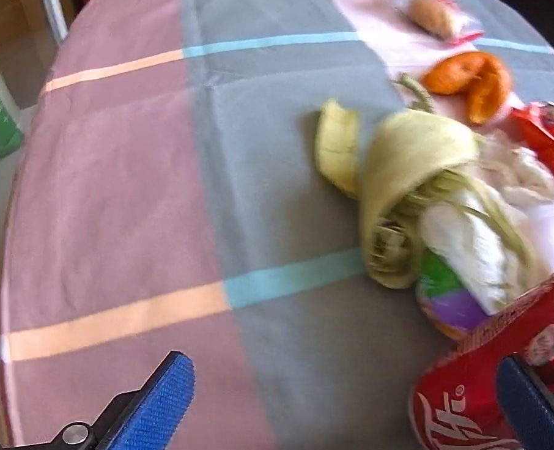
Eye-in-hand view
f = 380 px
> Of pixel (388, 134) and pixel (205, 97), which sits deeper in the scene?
pixel (205, 97)
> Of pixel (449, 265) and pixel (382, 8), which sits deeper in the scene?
pixel (382, 8)
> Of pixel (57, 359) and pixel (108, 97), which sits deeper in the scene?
pixel (108, 97)
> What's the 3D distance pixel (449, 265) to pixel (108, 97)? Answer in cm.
25.9 centimeters
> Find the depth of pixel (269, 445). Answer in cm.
15.0 centimeters
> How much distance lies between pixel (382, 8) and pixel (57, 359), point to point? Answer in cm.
41.5 centimeters
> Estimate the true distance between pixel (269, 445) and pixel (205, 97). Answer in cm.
22.2 centimeters
